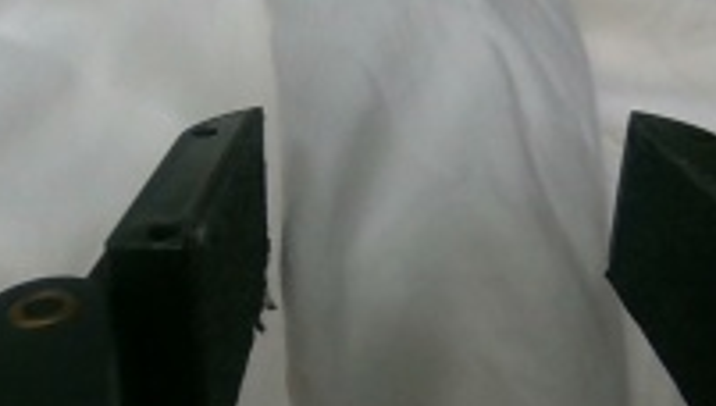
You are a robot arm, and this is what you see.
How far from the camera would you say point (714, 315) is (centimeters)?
Around 7.8cm
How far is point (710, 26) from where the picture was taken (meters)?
Around 0.193m
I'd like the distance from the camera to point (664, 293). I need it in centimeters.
Around 8.9cm
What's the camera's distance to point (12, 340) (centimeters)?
Around 6.1cm
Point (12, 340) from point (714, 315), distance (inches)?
Around 2.5in
